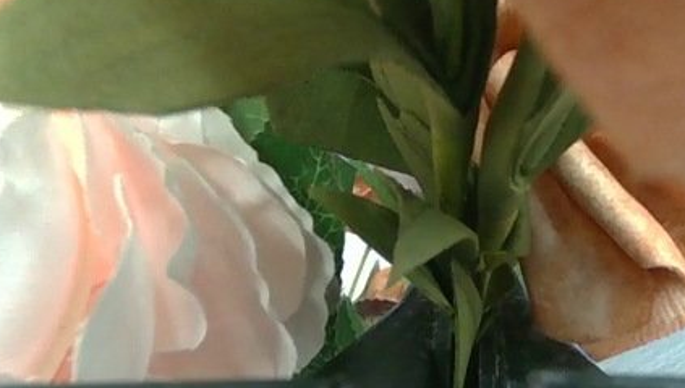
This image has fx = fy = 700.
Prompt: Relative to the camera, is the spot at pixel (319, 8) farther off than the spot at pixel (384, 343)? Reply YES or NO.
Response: NO

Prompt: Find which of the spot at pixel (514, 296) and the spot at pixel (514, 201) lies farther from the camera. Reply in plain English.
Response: Of the spot at pixel (514, 296) and the spot at pixel (514, 201), the one sitting further away is the spot at pixel (514, 296).

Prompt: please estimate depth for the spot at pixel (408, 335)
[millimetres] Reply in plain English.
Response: The camera sees the spot at pixel (408, 335) at a depth of 99 mm.

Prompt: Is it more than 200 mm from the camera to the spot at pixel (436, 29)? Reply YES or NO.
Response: NO

